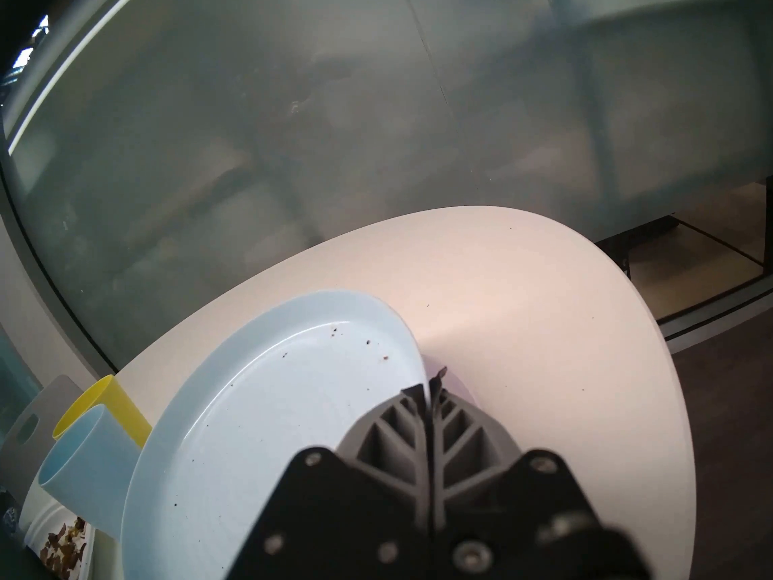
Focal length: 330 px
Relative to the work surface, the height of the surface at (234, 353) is 2 inches.
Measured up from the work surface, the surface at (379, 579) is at 3 inches.
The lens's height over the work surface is 5 inches.
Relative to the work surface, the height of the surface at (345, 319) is 2 inches.
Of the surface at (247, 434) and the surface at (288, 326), the surface at (288, 326) is higher.
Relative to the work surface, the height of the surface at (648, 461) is 0 inches.
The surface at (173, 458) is 1 inch above the work surface.
